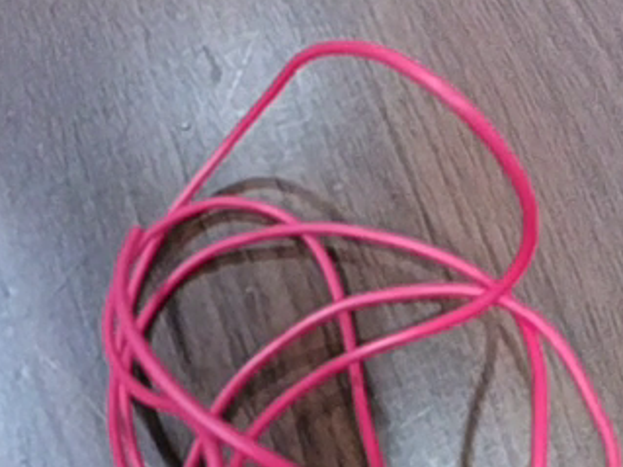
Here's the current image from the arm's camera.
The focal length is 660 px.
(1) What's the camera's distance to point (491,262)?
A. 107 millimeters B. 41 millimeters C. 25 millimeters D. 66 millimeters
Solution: A
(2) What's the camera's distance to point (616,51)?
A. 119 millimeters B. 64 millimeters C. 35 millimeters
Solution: A
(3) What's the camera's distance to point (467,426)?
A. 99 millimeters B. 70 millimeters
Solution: A
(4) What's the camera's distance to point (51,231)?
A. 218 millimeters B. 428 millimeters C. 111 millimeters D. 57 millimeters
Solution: C
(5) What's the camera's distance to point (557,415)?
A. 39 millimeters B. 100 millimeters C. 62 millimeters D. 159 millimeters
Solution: B
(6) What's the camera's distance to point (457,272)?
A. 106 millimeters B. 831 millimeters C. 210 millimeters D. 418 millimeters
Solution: A
